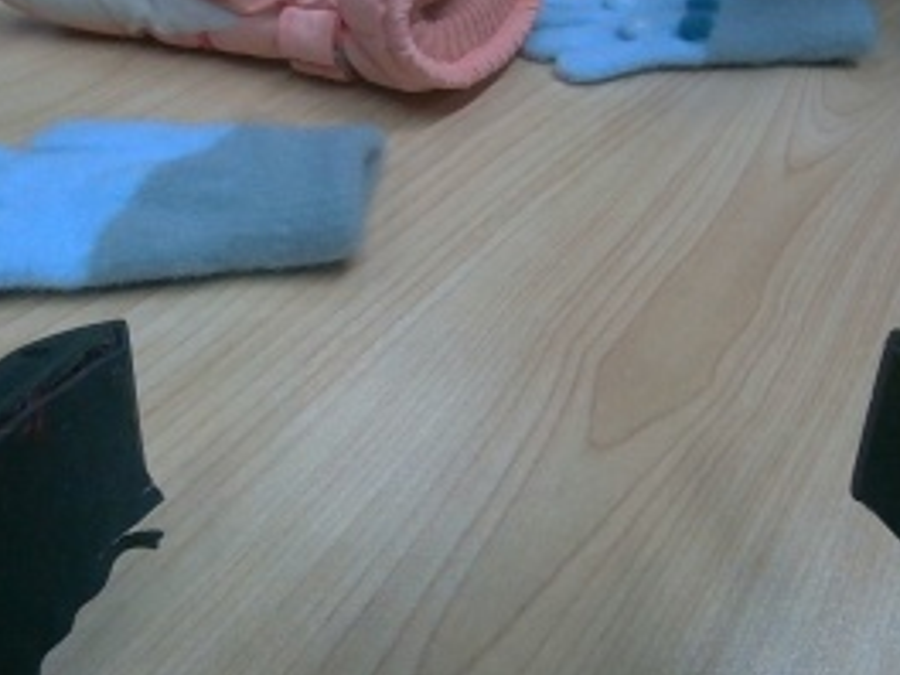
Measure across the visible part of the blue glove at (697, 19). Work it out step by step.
Physical size: about 12.1 cm
Edges: (531, 33), (868, 5)
Size in the image = sqrt((868 - 531)^2 + (33 - 5)^2) = 338 px
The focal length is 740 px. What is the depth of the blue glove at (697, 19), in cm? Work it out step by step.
Depth = focal length * physical size / size in the image = 740 * 12.1 / 338 = 26.5 cm
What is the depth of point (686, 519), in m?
0.138
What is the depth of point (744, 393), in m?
0.161
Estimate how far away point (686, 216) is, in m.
0.206
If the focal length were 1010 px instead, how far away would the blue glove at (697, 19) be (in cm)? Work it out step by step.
Depth = focal length * physical size / size in the image = 1010 * 12.1 / 338 = 36.2 cm
